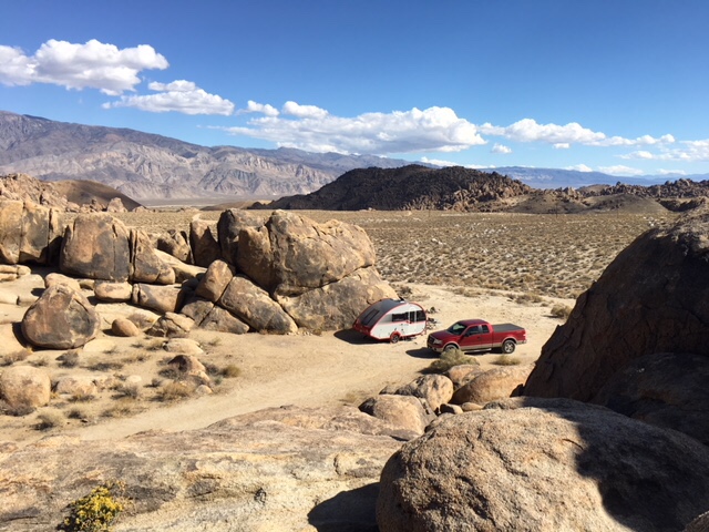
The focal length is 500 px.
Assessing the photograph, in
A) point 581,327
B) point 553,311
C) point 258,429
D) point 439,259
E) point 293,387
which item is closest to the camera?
point 258,429

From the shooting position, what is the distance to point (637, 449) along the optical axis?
518 centimetres

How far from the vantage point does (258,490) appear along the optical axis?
20.2ft

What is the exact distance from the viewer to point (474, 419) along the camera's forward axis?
217 inches

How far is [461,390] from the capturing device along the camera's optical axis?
1473 centimetres

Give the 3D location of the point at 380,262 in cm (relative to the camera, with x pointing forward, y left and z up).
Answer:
(4194, -217, 32)

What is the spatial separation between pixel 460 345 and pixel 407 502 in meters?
15.7

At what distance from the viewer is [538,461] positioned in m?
4.87

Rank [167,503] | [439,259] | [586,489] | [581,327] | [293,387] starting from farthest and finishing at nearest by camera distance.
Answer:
1. [439,259]
2. [293,387]
3. [581,327]
4. [167,503]
5. [586,489]

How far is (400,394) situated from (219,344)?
887cm

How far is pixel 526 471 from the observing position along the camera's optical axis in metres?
4.74

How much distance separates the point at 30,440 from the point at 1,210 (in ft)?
53.0

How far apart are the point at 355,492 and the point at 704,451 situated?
390 centimetres

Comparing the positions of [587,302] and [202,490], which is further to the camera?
[587,302]

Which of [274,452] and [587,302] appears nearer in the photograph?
[274,452]

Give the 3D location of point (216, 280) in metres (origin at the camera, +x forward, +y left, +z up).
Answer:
(22.22, 6.09, -0.66)

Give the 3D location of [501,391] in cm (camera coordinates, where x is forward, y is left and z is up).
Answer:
(1437, -419, -359)

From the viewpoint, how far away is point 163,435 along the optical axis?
800 cm

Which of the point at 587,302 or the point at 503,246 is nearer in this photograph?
the point at 587,302

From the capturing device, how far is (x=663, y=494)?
4781 mm

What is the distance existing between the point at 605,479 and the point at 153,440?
19.9ft

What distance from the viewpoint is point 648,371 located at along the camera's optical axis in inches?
315

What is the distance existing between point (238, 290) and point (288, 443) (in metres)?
15.7
